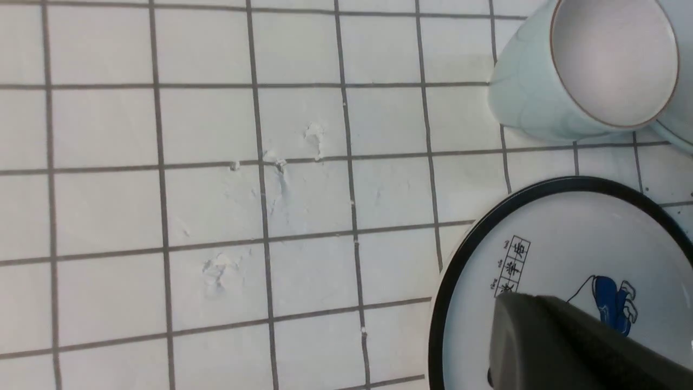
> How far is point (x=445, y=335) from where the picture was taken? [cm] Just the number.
25.8
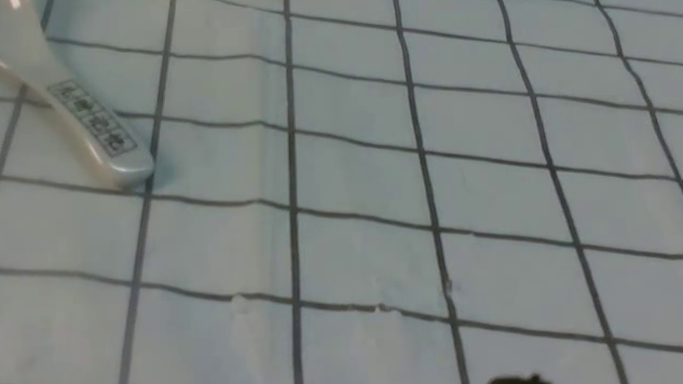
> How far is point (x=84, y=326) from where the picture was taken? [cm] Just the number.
26.2
